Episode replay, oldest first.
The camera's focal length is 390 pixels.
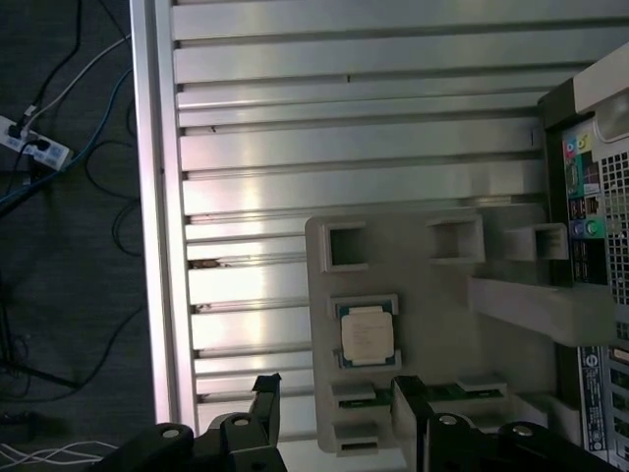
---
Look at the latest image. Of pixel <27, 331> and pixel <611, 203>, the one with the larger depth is pixel <27, 331>.
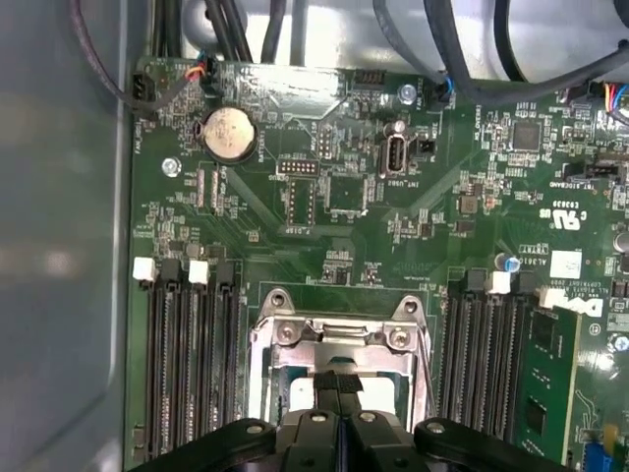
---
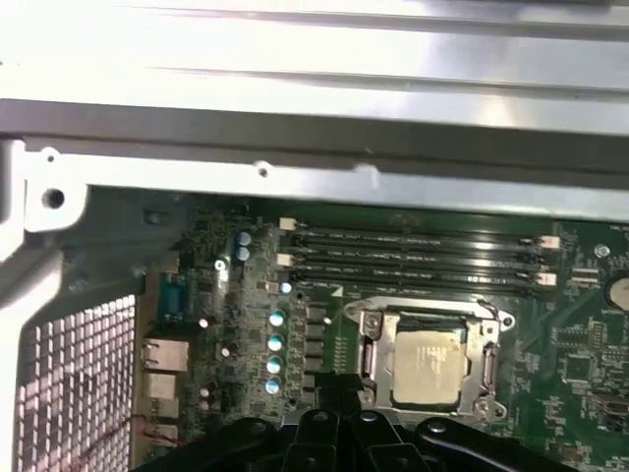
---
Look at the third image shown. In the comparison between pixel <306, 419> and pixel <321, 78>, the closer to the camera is pixel <306, 419>.
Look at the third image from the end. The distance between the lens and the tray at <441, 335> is thirty-four centimetres.
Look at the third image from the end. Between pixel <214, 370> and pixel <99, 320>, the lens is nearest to pixel <214, 370>.
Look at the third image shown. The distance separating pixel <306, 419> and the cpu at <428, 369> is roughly fourteen centimetres.
